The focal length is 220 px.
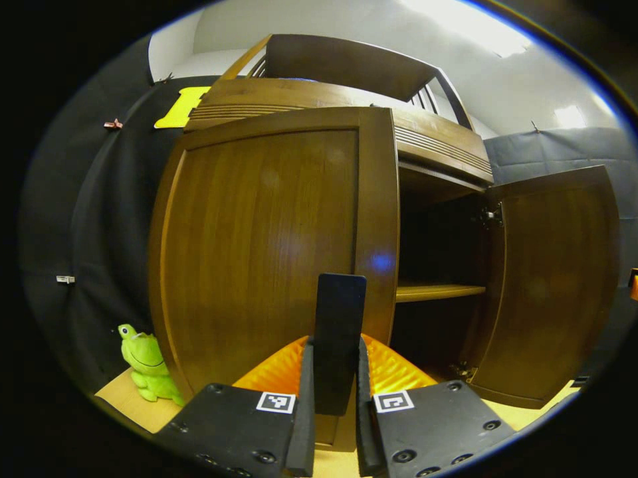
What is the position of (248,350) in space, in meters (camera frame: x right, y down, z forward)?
(-0.075, 0.132, 0.187)

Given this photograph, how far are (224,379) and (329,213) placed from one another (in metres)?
0.259

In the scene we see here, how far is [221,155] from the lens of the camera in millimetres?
213

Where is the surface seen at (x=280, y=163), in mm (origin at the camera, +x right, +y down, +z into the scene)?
(-39, -86, 200)

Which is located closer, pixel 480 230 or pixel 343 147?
pixel 343 147

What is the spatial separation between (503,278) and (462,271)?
11.8cm

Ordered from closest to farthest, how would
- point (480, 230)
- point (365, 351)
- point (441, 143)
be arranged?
point (365, 351) → point (441, 143) → point (480, 230)

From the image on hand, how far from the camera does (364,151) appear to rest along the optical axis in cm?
19.5

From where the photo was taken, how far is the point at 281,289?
18.8 cm

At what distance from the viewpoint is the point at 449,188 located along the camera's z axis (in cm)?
35.6

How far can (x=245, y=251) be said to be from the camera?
196mm

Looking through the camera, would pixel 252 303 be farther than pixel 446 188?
No

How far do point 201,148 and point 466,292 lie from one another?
488 millimetres

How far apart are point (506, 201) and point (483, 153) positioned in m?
0.141

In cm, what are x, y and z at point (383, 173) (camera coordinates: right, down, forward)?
(6.1, -7.2, 19.0)

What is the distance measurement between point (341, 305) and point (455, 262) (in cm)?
41.5

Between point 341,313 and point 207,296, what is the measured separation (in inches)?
5.86

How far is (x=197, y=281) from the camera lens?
20.2 centimetres

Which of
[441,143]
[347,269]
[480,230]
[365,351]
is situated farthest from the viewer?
[480,230]

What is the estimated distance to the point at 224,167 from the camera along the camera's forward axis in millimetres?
209

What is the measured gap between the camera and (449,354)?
372 millimetres

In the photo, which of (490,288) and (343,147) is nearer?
(343,147)

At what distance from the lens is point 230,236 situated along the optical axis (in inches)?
7.86
